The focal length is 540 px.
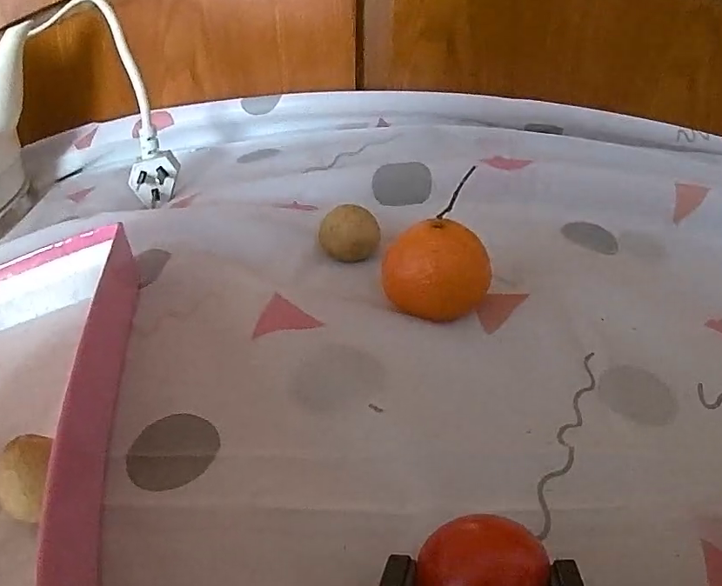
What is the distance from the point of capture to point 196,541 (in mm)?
122

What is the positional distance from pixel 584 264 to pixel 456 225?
7.7 centimetres

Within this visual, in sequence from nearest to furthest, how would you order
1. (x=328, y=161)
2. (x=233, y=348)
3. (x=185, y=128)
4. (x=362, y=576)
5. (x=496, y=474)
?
1. (x=362, y=576)
2. (x=496, y=474)
3. (x=233, y=348)
4. (x=328, y=161)
5. (x=185, y=128)

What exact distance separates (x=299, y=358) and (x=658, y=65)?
386 millimetres

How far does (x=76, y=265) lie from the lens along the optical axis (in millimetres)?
217

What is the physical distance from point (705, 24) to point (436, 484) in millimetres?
436

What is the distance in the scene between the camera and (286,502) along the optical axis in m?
0.132

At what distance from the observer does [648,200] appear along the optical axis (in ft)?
0.874

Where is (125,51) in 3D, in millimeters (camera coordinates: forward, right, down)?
(289, -152, -158)

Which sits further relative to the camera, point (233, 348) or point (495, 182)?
point (495, 182)

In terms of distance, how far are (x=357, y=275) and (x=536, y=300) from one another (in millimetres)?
74

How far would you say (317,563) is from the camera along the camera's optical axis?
116mm

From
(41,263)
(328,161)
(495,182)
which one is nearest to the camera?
(41,263)

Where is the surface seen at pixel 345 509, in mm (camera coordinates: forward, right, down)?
(129, -5, 55)

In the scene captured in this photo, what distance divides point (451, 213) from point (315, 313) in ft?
0.345

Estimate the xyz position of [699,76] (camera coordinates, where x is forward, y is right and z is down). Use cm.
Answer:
(36.6, 26.6, -20.6)

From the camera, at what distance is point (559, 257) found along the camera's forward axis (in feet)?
0.777

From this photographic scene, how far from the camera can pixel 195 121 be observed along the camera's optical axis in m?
0.391

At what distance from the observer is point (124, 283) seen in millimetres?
203

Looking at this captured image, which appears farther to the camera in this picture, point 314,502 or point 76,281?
point 76,281

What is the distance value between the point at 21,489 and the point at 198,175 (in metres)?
0.271

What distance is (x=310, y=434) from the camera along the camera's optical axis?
0.151 metres

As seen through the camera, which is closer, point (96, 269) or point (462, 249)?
point (462, 249)
